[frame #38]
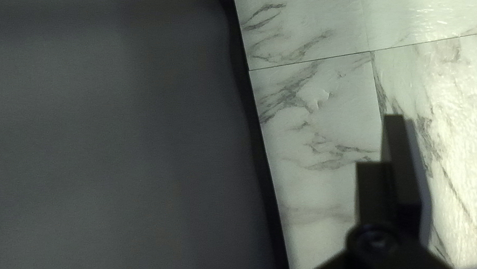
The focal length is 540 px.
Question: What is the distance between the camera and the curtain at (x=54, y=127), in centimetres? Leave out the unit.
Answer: 47.4

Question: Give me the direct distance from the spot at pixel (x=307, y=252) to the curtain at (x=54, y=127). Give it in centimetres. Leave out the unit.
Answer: 35.6

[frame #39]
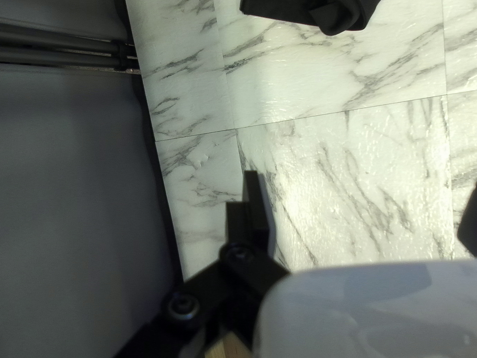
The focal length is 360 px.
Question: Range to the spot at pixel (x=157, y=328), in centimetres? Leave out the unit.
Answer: 8.7

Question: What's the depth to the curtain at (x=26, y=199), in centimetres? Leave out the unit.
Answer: 41.9

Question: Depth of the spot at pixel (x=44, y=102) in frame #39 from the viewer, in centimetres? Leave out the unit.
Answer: 46.1

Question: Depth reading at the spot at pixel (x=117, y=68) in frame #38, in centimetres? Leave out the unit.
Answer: 53.4

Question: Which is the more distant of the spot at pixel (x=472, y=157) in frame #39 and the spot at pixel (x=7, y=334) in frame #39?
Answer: spot at pixel (x=472, y=157) in frame #39

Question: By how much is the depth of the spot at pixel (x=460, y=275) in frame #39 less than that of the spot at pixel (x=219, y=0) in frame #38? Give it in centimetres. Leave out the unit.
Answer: 59.7

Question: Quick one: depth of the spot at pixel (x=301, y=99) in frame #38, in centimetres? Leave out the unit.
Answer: 64.4

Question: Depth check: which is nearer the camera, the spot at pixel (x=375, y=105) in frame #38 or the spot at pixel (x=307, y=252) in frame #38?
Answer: spot at pixel (x=375, y=105) in frame #38

